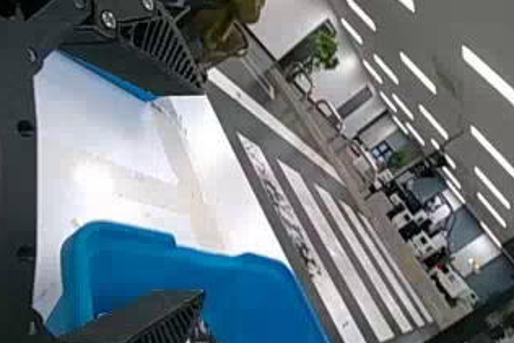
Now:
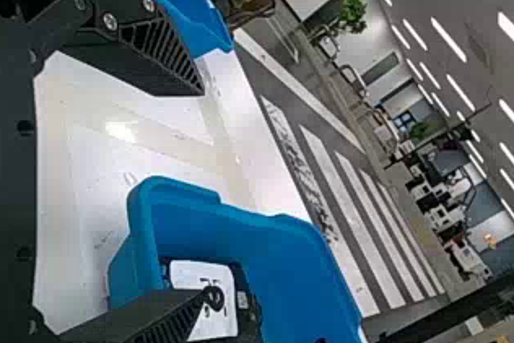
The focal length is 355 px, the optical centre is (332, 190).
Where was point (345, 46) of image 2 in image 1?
[320, 82]
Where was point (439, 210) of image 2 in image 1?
[422, 237]
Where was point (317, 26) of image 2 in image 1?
[292, 64]
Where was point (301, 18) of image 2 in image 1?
[276, 57]
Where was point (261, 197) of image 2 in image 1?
[229, 236]
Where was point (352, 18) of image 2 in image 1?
[325, 56]
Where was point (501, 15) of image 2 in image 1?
[464, 48]
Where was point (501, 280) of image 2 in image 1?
[488, 304]
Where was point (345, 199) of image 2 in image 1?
[327, 231]
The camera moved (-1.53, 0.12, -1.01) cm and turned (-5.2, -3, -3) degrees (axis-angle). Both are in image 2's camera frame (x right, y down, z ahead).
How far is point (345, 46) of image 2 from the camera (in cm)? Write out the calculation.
In image 1: (320, 82)
Lens distortion: small
Corrected for the turn = (320, 82) rotated by (5.2, 3, 3) degrees = (345, 46)
Shift in x = 345 − 345 = 0 px, too small to triangulate
Estimated depth ≈ 805.0 cm
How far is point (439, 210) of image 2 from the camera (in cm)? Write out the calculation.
In image 1: (422, 237)
Lens distortion: small
Corrected for the turn = (422, 237) rotated by (5.2, 3, 3) degrees = (439, 210)
Shift in x = 439 − 439 = 0 px, too small to triangulate
Estimated depth ≈ 929.9 cm
